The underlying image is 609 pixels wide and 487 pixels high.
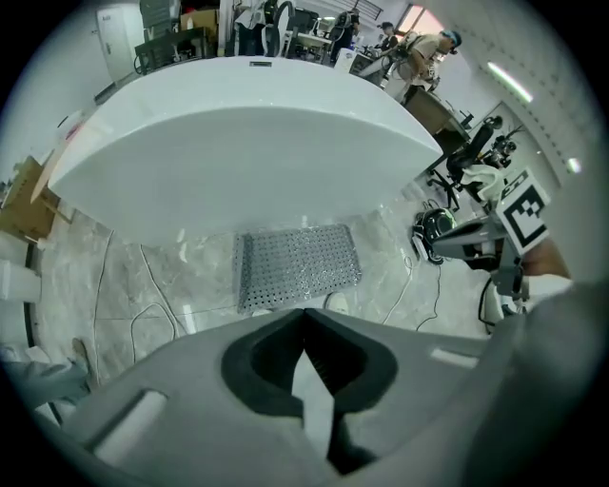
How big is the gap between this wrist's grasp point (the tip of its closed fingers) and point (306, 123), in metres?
0.33

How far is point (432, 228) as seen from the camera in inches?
32.94

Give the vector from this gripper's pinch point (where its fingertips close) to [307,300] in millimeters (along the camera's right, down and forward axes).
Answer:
(16, 230, 532)

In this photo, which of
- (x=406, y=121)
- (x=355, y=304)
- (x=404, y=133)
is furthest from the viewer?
(x=355, y=304)

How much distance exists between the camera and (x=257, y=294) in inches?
23.33

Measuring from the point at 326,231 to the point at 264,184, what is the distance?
0.46m

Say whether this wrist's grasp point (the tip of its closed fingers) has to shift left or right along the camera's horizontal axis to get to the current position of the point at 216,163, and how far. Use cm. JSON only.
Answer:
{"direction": "left", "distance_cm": 21.5}

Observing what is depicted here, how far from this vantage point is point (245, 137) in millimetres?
252

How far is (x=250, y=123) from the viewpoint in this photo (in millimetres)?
223

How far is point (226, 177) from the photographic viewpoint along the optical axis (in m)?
0.35

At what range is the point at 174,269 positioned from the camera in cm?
54.2

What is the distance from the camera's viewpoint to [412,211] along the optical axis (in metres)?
1.04

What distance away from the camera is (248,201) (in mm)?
485

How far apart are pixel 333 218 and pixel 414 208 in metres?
0.84

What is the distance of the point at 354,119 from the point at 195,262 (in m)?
0.80

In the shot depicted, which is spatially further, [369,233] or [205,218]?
[369,233]

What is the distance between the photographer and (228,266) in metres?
0.62

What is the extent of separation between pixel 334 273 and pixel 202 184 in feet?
2.18

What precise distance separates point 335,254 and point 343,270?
0.10m

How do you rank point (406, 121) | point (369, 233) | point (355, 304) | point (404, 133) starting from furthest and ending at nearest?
point (369, 233) > point (355, 304) > point (406, 121) > point (404, 133)

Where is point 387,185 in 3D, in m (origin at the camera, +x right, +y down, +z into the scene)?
(0.411, -0.265, 0.612)

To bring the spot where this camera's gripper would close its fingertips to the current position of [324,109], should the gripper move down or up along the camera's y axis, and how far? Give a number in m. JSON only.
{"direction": "up", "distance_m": 0.315}

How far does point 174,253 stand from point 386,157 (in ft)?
3.25

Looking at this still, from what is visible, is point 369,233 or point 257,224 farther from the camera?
point 369,233

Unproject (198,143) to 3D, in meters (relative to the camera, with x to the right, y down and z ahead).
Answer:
(-0.214, -0.199, 0.223)

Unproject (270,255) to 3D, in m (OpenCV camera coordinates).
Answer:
(-0.152, 0.075, 0.672)

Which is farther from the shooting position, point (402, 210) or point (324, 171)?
point (402, 210)
